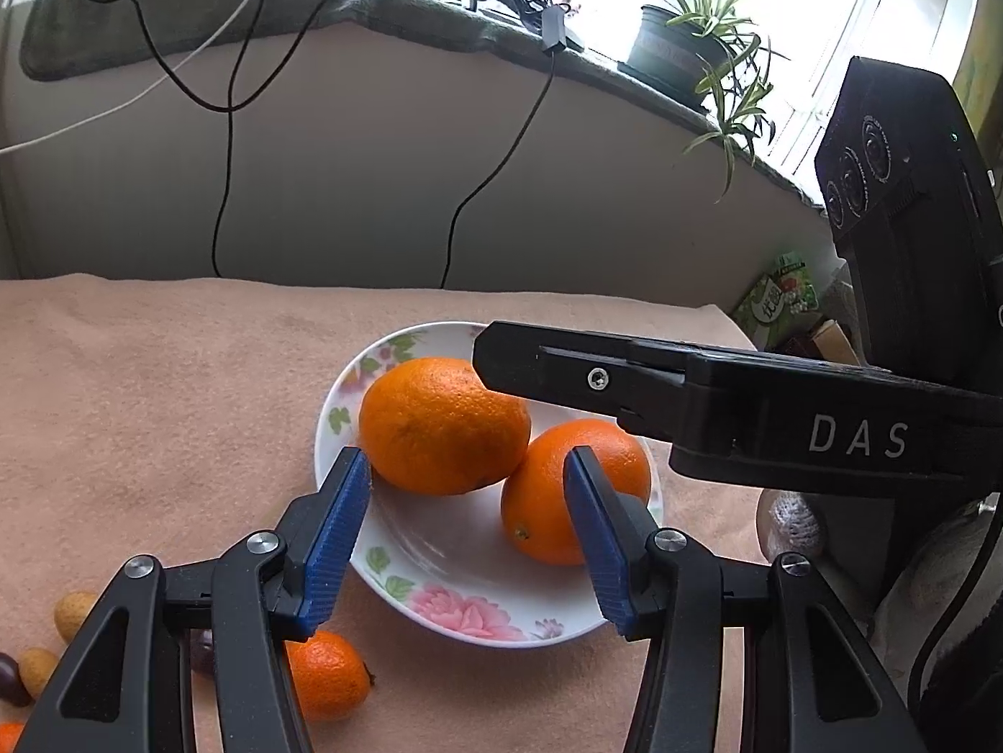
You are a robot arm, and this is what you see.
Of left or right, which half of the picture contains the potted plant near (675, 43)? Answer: right
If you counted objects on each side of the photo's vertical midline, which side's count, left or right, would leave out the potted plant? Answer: left
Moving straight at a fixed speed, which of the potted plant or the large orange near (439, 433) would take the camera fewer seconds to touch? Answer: the large orange
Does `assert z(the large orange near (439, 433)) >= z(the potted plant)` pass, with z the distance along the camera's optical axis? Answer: no
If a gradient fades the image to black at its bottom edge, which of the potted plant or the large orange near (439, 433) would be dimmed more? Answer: the large orange
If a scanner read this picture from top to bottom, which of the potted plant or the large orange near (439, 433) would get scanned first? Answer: the potted plant
